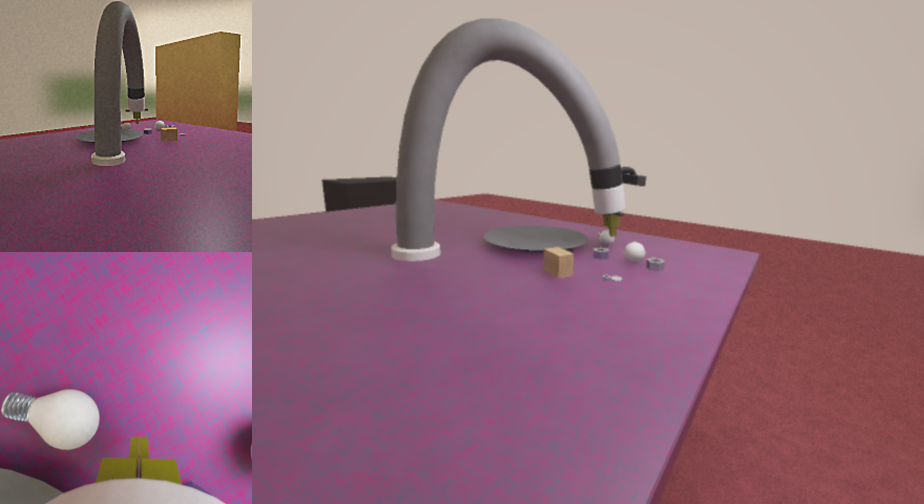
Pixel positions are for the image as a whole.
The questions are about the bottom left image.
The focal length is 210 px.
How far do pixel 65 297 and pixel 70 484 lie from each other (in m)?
0.14

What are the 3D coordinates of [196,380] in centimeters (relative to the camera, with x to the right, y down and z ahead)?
(5.1, 0.2, 14.8)

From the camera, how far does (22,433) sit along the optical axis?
15.5 cm

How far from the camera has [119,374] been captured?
0.493 ft

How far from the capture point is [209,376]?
0.15m

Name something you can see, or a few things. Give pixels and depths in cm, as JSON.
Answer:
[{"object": "bulb", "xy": [56, 416], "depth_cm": 11.6}]

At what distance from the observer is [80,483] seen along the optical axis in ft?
0.51

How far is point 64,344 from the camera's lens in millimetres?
151

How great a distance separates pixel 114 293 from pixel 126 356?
4.5cm

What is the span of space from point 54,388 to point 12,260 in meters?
0.09

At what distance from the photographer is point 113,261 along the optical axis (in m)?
0.15

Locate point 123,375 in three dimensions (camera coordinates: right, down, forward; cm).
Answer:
(-0.1, -0.2, 15.0)

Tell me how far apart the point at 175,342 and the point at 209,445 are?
0.08 metres

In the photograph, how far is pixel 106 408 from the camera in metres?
0.15

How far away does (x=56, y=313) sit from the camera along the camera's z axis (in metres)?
0.15
